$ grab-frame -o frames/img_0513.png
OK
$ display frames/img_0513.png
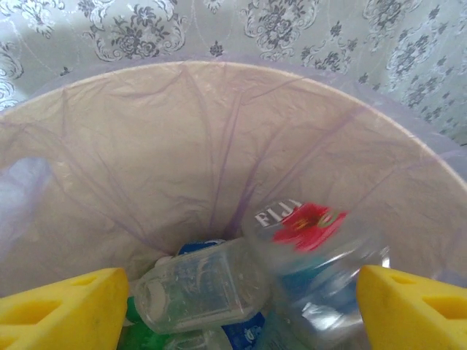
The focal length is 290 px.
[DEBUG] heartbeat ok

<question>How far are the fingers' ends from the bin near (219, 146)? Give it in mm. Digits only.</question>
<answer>153</answer>
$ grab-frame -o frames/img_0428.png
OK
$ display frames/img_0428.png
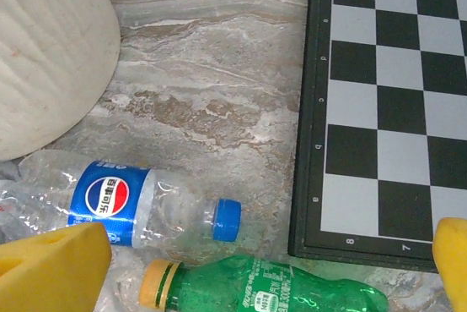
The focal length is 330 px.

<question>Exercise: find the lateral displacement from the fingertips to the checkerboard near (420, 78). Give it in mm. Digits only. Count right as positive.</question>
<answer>128</answer>
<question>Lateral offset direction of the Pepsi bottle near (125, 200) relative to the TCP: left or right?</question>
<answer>left</answer>
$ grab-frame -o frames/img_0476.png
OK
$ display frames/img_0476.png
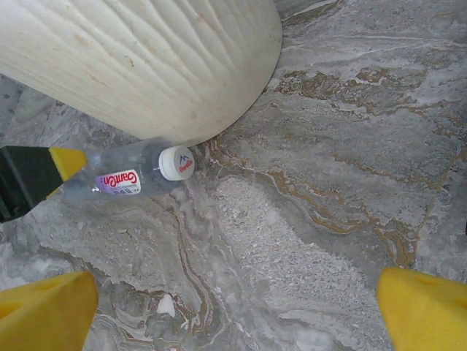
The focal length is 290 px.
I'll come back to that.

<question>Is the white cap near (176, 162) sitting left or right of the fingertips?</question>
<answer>left</answer>
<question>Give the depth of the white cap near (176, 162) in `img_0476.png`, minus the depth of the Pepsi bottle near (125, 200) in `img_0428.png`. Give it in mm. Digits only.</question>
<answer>45</answer>
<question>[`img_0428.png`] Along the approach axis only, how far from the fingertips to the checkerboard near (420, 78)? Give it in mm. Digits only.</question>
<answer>194</answer>
